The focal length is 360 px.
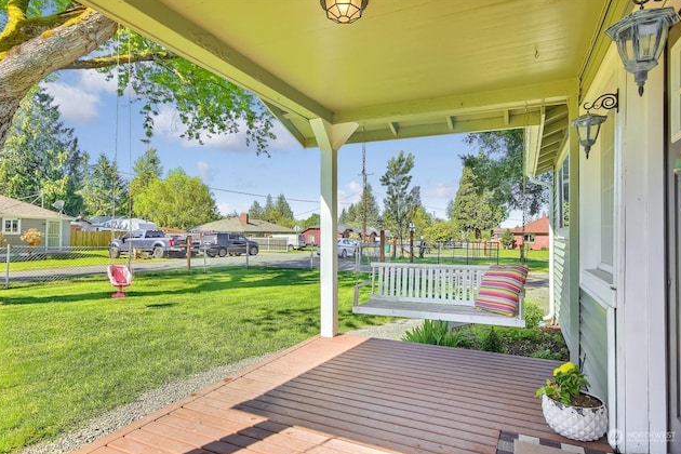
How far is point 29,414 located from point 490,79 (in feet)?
13.7

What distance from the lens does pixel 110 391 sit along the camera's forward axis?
2979 mm

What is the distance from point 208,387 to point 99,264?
2169 millimetres

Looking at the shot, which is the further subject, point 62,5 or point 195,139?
point 195,139

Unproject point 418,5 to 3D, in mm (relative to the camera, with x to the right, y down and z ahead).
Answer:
(398, -1121, 1795)

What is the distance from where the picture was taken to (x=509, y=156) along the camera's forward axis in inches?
344

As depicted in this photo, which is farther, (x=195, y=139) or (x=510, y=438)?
(x=195, y=139)

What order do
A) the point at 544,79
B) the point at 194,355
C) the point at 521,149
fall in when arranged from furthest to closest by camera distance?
the point at 521,149
the point at 194,355
the point at 544,79

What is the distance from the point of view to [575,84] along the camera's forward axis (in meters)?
2.75

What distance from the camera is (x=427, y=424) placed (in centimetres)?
209

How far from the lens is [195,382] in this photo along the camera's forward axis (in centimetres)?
339

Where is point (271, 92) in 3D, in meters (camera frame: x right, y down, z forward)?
(-0.53, -1.04, 2.75)

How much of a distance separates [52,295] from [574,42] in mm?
5040

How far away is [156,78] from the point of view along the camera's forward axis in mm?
5437

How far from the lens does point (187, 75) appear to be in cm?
550

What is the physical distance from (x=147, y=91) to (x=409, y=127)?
13.4ft

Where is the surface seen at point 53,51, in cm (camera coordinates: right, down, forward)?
(-222, -136, 275)

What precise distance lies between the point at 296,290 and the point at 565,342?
177 inches

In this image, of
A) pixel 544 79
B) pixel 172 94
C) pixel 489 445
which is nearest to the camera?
pixel 489 445

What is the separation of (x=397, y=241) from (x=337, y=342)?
241 inches

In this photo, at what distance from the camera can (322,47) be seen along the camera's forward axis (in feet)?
7.34

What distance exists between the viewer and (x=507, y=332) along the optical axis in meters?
4.77

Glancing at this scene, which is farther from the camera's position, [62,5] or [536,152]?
[536,152]
